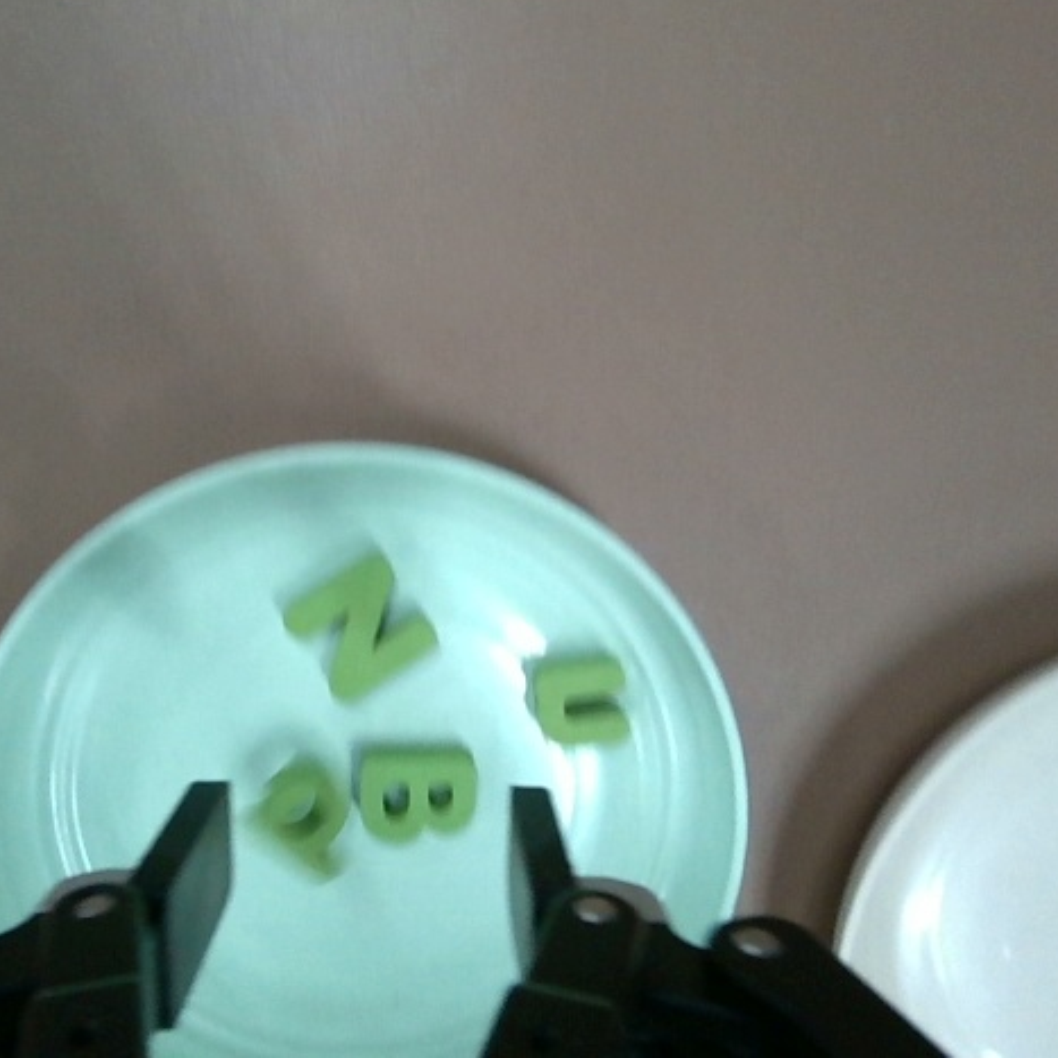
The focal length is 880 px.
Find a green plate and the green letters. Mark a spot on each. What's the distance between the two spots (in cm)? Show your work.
Green plate: at (103, 653), depth ~ 21.7 cm
Green letters: at (374, 628), depth ~ 22.3 cm
Difference across the image ~ 6.7 cm
Depth difference = 22.3 - 21.7 = 0.6 cm
Distance = sqrt(difference across the image**2 + depth difference**2) = sqrt(6.7**2 + 0.6**2) = 6.7 cm
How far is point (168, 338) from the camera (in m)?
0.222
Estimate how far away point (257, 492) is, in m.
0.212
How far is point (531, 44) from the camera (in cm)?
21.4
